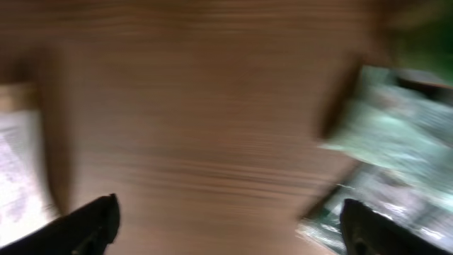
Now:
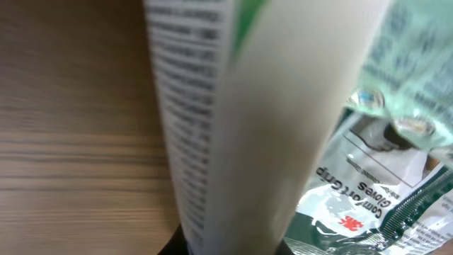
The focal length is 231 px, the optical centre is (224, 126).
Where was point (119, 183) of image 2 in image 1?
[239, 189]
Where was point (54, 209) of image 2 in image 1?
[202, 200]
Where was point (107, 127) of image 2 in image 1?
[239, 160]
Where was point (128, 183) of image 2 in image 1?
[243, 190]
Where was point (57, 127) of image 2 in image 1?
[216, 159]
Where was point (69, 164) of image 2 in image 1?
[216, 177]
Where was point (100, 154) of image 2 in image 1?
[232, 173]
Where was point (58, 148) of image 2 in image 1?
[213, 168]
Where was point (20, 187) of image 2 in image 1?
[190, 187]
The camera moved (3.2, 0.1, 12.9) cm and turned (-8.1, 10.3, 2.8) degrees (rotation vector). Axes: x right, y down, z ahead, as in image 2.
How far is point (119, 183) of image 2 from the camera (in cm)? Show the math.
Match in image 1: (239, 189)
Lens distortion: small
With the camera's turn undone = (239, 189) rotated by (8.1, -10.3, -2.8) degrees = (200, 155)
Shift in x = 200 − 119 = 81 px
Pixels from centre = 200 − 224 = -24 px
Depth = (focal length × move right − pixels from centre × move ahead) / shift = (231 × 3.2 − (-24) × 12.9) / 81 = (739.2 − (-309.6)) / 81 = 1048.8 / 81 = 12.9 cm
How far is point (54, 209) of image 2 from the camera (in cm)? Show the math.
Match in image 1: (202, 200)
Lens distortion: small
With the camera's turn undone = (202, 200) rotated by (8.1, -10.3, -2.8) degrees = (163, 169)
Shift in x = 163 − 54 = 109 px
Pixels from centre = 163 − 224 = -61 px
Depth = (focal length × move right − pixels from centre × move ahead) / shift = (231 × 3.2 − (-61) × 12.9) / 109 = (739.2 − (-786.9)) / 109 = 1526.1 / 109 = 14.0 cm
